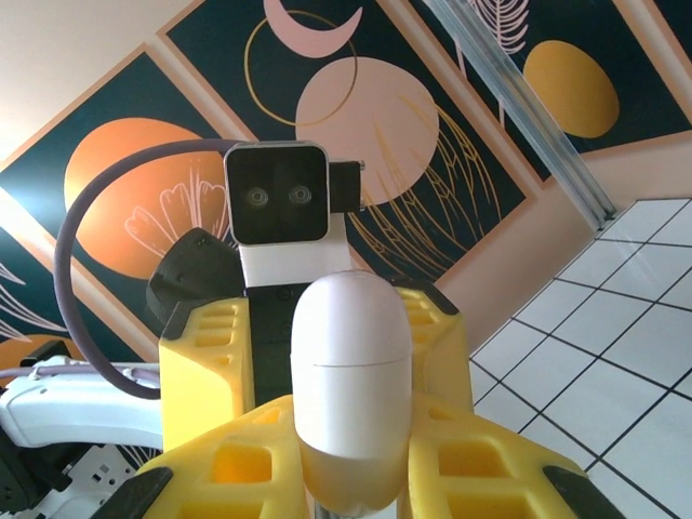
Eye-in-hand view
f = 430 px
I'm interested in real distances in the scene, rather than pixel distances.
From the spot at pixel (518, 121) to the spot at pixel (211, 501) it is 844 mm.
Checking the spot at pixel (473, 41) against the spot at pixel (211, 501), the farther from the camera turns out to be the spot at pixel (473, 41).
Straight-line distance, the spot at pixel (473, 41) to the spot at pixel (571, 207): 357 mm.
